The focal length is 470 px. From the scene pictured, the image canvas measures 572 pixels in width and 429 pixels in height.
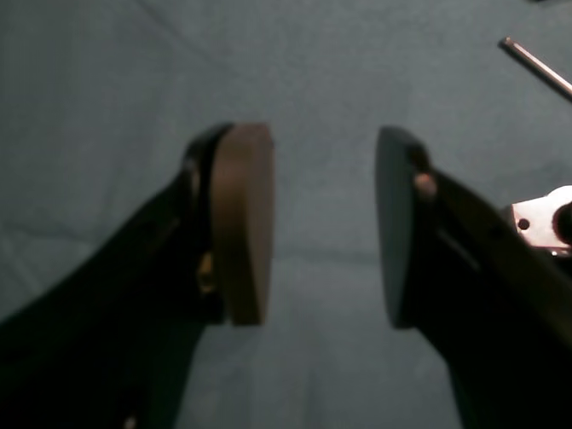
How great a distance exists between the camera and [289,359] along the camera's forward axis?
0.699ft

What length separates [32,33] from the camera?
22.9cm

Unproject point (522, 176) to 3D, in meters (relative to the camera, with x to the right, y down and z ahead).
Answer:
(0.112, -0.018, 0.212)

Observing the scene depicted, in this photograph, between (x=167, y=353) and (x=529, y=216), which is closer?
(x=167, y=353)

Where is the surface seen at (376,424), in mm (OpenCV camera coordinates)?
(41, 92, 210)

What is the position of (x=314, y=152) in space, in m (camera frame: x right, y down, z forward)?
(0.014, -0.030, 0.218)

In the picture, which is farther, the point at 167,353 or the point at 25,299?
the point at 25,299

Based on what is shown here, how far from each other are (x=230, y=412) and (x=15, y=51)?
0.197 meters

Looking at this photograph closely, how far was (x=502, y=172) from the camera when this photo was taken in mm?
213

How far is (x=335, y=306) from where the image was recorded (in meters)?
0.213

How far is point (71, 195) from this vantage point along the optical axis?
22.3cm

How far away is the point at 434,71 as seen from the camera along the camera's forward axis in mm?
217

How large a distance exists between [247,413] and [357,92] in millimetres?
154

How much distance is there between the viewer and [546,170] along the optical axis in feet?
0.696

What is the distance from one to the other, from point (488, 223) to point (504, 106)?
0.165m

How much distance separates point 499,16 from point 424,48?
0.041 metres

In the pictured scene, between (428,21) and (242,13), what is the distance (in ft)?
0.298

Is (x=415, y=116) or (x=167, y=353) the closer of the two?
(x=167, y=353)

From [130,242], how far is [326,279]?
14.5 cm

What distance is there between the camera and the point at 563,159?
21.2 cm

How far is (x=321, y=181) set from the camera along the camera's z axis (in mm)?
217
